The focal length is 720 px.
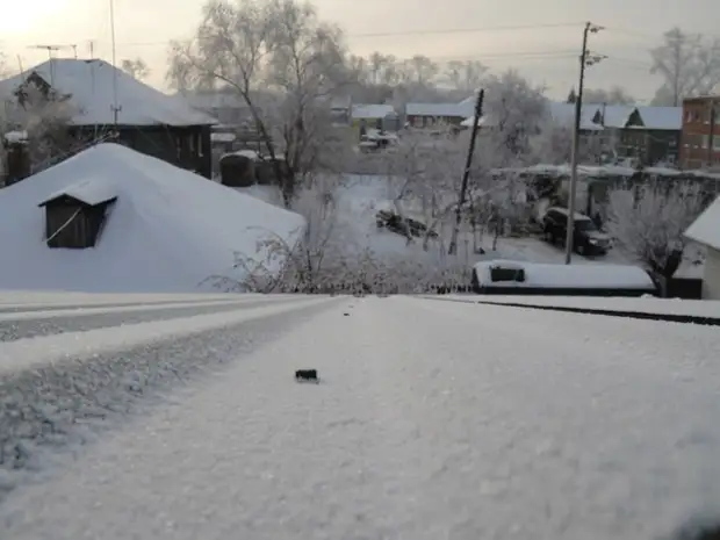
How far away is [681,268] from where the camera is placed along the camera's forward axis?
27.2 m

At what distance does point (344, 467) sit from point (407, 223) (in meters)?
30.3

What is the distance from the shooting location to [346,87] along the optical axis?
36.4m

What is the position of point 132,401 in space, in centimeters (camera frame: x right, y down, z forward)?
(-55, 32, 176)

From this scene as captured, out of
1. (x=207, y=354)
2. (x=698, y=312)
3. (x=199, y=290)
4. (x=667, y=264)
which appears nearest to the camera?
(x=207, y=354)

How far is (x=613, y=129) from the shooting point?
5750 centimetres

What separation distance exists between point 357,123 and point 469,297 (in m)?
57.1

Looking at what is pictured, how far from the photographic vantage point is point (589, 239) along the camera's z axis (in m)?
30.6

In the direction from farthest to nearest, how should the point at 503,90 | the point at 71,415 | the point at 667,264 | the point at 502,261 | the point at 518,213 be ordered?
the point at 503,90
the point at 518,213
the point at 667,264
the point at 502,261
the point at 71,415

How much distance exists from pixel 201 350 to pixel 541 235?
33.3 meters

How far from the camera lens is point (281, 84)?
118ft

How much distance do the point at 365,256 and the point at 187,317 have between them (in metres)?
13.5

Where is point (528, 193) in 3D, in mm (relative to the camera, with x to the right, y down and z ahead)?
(8498, -3855, 36312)

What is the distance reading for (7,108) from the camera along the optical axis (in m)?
35.5

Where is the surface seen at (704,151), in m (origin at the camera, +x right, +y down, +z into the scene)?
(23.26, -8.00, 48.78)

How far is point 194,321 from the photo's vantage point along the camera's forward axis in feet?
11.7

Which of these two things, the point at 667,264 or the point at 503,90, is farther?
the point at 503,90

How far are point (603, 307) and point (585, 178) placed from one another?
113 ft

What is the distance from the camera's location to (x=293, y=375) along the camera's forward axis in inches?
87.7

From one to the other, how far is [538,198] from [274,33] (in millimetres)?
15518

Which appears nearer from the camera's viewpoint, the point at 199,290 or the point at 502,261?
the point at 199,290

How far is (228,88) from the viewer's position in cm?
3744
